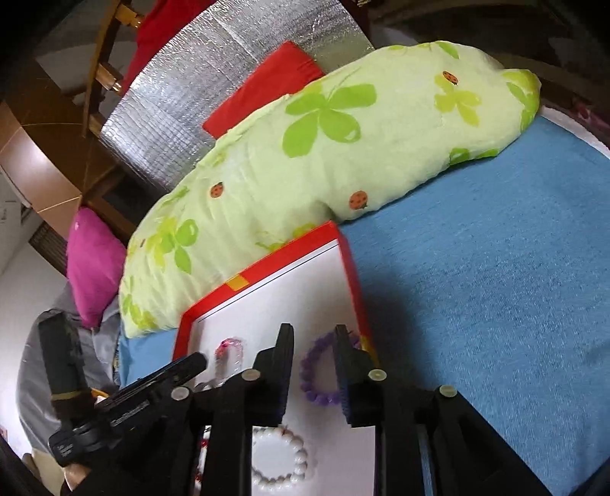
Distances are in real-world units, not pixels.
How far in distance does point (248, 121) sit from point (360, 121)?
0.434 metres

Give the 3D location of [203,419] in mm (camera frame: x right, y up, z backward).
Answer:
(-37, -53, -64)

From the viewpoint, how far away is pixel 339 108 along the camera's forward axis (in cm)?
17.4

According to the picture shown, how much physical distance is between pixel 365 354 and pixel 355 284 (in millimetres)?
90

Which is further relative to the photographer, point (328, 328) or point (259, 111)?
point (259, 111)

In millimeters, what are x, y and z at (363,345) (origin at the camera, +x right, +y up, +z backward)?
(33, -46, -134)

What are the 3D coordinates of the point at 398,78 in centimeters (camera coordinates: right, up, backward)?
(8.6, 18.2, -15.7)

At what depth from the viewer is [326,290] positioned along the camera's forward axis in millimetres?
206

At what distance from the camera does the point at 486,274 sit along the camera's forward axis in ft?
0.434

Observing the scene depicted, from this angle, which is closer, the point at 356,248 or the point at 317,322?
the point at 317,322

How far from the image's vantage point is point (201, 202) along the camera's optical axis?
237 mm

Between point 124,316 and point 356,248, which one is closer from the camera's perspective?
point 356,248

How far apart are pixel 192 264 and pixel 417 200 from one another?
264mm

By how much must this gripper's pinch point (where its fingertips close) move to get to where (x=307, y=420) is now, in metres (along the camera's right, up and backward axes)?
(-0.002, -0.076, -0.019)

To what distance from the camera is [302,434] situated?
0.470ft

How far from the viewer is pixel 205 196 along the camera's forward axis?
0.236 meters

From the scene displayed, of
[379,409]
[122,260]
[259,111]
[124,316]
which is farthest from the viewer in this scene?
[122,260]

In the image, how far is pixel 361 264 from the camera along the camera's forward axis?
204mm

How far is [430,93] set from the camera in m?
0.150

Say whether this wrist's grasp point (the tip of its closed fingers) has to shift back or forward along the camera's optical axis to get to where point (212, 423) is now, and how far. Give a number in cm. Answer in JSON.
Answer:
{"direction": "back", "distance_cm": 7.4}

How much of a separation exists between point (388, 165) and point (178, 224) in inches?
9.65

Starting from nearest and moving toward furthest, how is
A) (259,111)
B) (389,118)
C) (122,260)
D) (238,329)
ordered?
(389,118) → (238,329) → (259,111) → (122,260)

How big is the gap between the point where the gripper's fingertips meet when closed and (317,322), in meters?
0.065

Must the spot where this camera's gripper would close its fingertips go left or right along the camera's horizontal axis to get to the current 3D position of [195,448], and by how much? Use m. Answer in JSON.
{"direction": "left", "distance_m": 0.037}

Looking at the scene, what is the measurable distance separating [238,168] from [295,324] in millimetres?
164

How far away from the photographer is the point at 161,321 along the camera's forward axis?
13.11 inches

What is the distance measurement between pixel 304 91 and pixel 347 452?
0.335m
